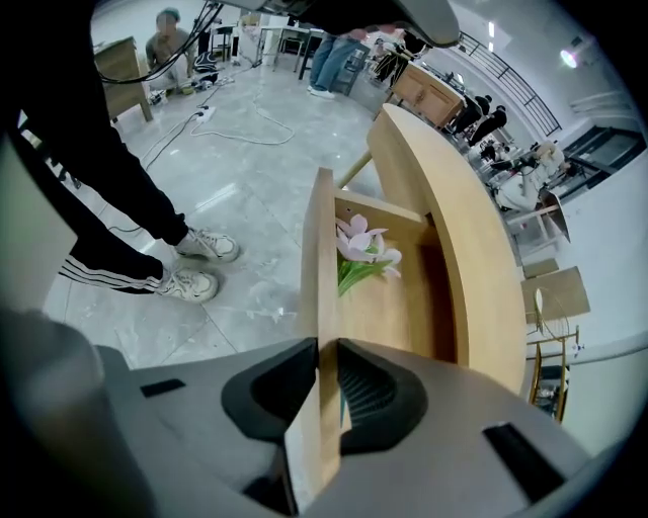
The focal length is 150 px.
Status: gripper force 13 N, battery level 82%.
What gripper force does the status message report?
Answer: The gripper force is 13 N.
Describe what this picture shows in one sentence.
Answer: A gripper is holding the front edge of an open wooden drawer with pale pink flowers inside, while people stand and sit around a room with a shiny tiled floor.
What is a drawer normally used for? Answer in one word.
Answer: Storage
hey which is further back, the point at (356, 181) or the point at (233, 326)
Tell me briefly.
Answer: The point at (356, 181), it's more distant.
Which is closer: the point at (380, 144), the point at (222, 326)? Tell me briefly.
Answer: The point at (380, 144) is nearer the lens.
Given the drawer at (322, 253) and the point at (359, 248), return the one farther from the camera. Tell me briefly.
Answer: The point at (359, 248), by depth.
